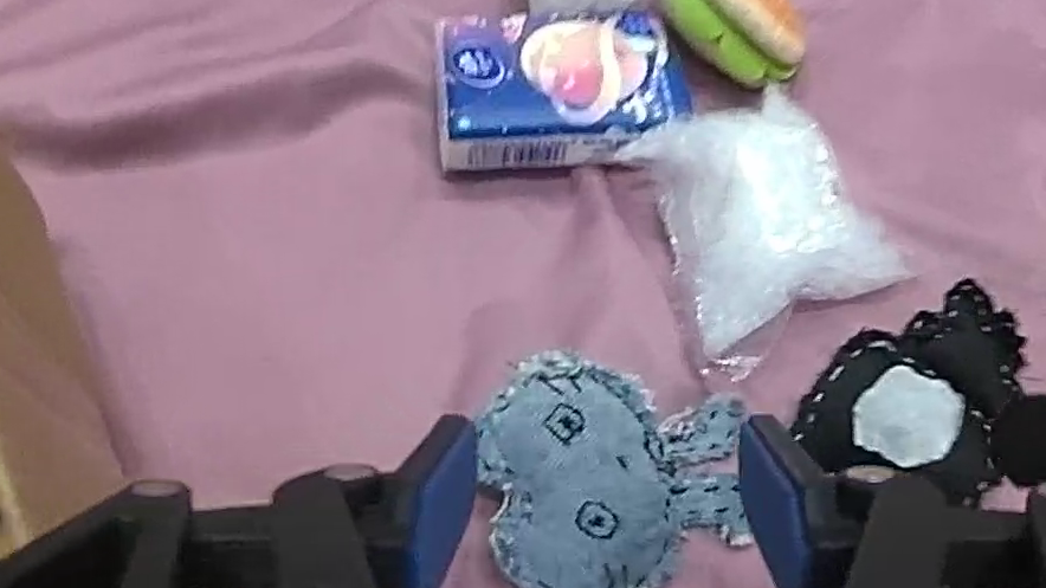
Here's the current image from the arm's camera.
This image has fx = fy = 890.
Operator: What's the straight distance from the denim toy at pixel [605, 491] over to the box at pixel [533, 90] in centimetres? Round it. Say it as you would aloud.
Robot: twelve centimetres
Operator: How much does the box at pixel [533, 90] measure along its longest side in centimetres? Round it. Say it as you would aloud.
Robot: seven centimetres
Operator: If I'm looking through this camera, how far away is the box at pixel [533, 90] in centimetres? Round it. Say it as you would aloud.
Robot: twenty-six centimetres
